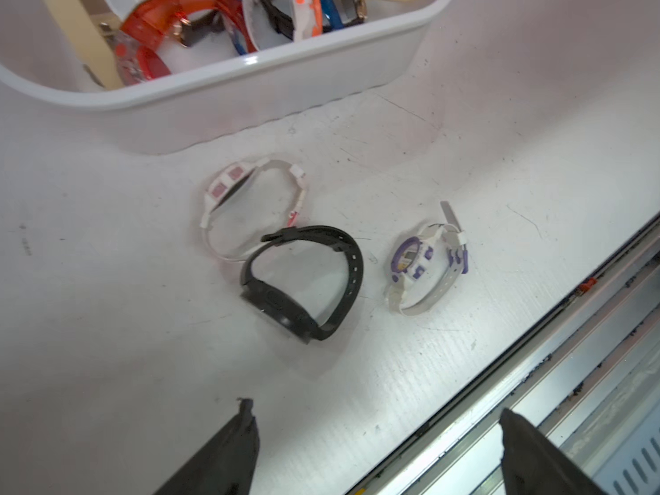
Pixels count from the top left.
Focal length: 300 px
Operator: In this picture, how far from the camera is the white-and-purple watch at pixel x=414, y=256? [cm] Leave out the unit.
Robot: 18.1
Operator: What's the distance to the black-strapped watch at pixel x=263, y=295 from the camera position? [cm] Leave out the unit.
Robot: 14.5
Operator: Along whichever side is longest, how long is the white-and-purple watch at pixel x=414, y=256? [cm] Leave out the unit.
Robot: 6.7
